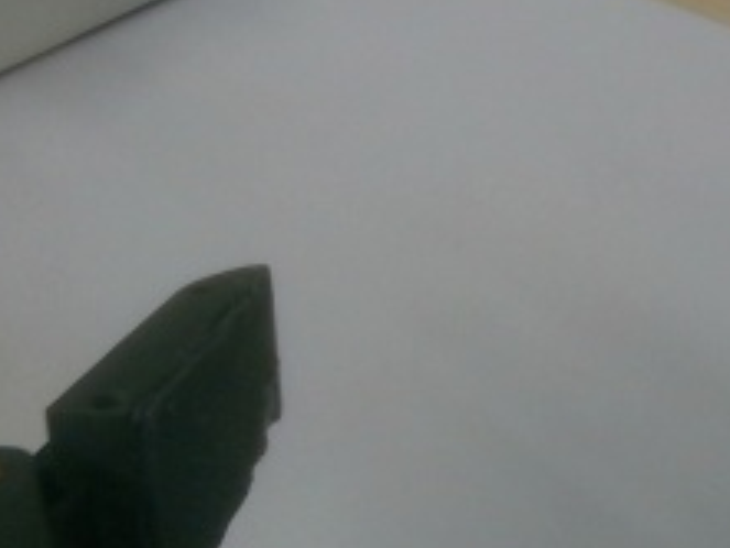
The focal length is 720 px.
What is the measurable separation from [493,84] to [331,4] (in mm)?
113

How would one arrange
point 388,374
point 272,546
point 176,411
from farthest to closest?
point 388,374 → point 272,546 → point 176,411

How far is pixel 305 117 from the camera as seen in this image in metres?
0.33

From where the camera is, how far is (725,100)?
11.98 inches

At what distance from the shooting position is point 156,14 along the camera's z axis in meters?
0.40

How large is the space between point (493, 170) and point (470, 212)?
27 millimetres

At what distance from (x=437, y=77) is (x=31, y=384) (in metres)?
0.21

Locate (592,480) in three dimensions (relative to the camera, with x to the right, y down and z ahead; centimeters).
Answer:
(6.6, 6.0, 20.1)

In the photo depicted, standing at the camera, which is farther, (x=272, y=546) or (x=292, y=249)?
(x=292, y=249)

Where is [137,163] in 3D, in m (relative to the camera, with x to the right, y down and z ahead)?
(-0.095, -0.047, 0.321)

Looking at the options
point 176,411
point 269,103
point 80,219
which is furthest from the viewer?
point 269,103

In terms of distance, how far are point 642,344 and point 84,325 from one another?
192mm

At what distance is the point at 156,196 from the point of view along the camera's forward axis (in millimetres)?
306

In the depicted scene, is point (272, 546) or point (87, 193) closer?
point (272, 546)

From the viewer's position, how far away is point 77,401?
70mm

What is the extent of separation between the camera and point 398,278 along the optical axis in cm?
26.1

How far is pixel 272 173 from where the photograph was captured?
0.31m

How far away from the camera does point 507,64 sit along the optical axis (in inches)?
13.44

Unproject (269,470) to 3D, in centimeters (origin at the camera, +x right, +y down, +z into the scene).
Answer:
(-2.7, 5.8, 22.0)

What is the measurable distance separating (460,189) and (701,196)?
3.80 inches

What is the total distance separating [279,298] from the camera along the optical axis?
0.26 metres

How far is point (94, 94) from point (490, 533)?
277 millimetres

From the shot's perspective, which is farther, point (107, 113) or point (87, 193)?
point (107, 113)
